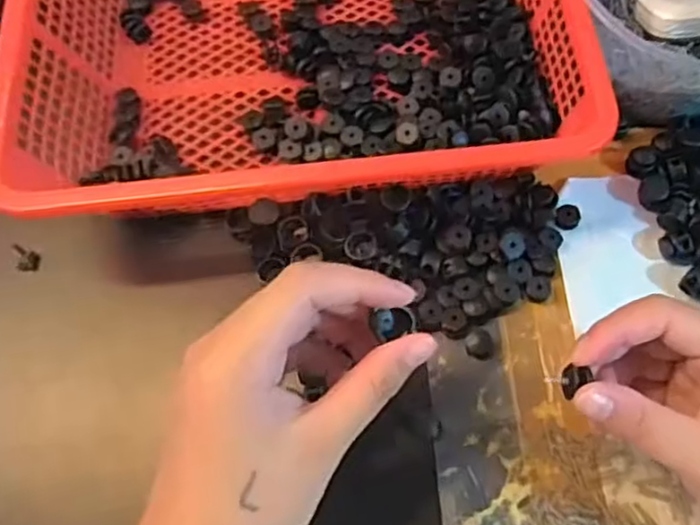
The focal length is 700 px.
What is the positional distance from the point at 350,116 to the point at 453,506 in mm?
219

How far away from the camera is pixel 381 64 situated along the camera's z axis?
1.381 feet

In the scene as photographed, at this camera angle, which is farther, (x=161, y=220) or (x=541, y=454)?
(x=161, y=220)

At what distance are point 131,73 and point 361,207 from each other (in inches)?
6.93

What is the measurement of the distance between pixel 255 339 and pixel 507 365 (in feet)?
0.514

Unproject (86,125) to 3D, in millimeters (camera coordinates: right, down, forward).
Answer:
(-142, -77, 412)

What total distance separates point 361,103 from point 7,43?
180 millimetres

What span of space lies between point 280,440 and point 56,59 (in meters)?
0.257

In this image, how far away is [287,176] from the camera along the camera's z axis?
15.49 inches

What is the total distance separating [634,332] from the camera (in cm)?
26.6

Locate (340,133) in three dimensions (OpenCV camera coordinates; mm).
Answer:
(-4, -75, 405)

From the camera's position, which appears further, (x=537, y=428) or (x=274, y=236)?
(x=274, y=236)

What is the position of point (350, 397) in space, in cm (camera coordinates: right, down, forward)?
(0.2, 4.9, 26.5)

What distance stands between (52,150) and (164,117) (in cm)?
7.0

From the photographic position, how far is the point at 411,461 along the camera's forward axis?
0.344 m

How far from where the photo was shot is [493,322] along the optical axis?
1.198ft

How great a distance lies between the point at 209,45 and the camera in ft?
1.481

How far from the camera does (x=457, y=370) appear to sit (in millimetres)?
358

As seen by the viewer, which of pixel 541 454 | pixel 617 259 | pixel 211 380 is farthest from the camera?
pixel 617 259

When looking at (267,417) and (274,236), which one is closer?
(267,417)

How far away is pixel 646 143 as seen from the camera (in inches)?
15.24

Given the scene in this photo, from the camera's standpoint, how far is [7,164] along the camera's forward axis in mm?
351

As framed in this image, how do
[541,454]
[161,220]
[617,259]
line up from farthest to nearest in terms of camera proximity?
[161,220]
[617,259]
[541,454]
